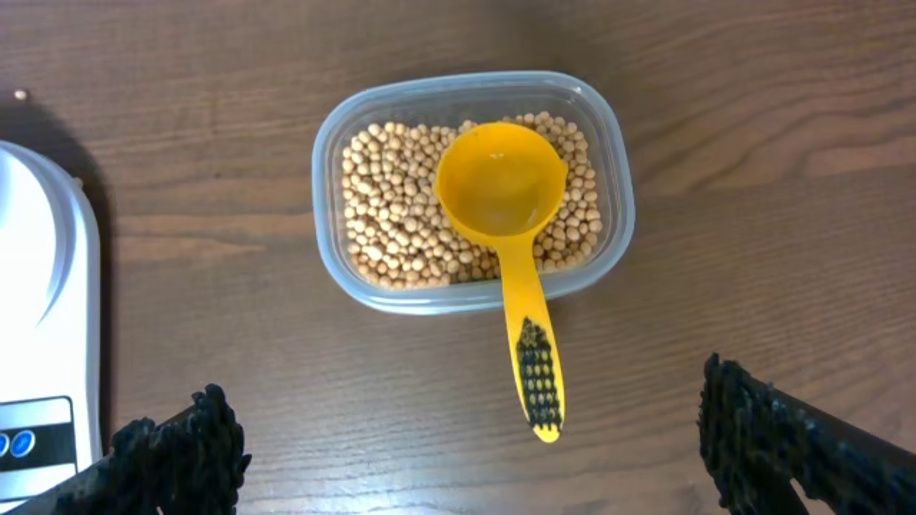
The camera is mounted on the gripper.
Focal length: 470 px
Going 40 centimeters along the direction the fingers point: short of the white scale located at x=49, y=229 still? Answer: nope
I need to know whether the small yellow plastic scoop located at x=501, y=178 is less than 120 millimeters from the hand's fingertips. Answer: nope
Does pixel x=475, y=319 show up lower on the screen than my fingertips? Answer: nope
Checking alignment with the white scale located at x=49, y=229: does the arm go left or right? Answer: left
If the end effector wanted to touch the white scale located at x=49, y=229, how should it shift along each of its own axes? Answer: 23.2 centimeters to the left; 2.5 centimeters down; 17.1 centimeters forward
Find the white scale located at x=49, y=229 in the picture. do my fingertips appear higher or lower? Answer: lower
